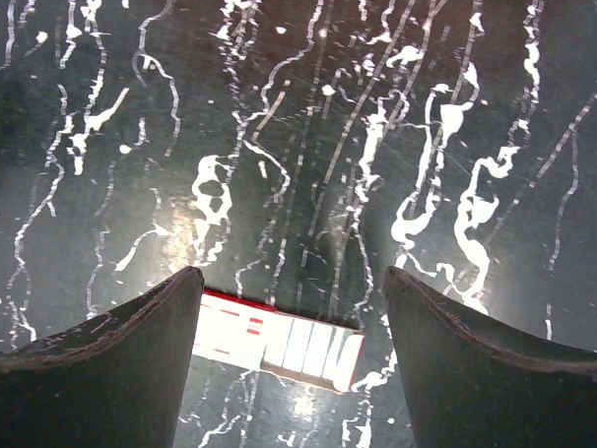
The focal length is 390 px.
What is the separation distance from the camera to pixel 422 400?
0.348 feet

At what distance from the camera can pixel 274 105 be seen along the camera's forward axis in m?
0.247

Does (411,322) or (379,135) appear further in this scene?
(379,135)

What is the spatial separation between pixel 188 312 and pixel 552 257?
0.230 metres

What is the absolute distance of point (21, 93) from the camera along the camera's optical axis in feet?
0.822

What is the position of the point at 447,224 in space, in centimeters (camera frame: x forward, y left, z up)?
(24.6, -9.5, -0.1)

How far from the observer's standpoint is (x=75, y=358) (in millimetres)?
66

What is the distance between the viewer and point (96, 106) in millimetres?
250

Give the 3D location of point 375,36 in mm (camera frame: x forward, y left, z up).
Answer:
(244, -49, 118)

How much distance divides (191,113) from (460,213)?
0.183 meters

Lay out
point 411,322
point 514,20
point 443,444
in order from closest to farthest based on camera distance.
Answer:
point 443,444
point 411,322
point 514,20

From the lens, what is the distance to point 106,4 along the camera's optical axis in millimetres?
248

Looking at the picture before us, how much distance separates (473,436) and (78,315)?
0.254 metres

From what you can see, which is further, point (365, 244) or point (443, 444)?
point (365, 244)

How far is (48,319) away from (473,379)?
0.271m

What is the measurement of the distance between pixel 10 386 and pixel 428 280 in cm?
23.2

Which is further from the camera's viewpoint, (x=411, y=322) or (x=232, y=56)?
(x=232, y=56)

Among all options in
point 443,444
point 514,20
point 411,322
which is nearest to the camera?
point 443,444

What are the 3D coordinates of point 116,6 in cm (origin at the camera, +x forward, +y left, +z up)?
(24.8, 11.7, 14.0)

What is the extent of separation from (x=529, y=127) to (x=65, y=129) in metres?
0.299

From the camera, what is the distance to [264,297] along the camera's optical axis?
25.0cm

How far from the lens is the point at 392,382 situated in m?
0.249

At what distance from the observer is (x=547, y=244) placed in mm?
245
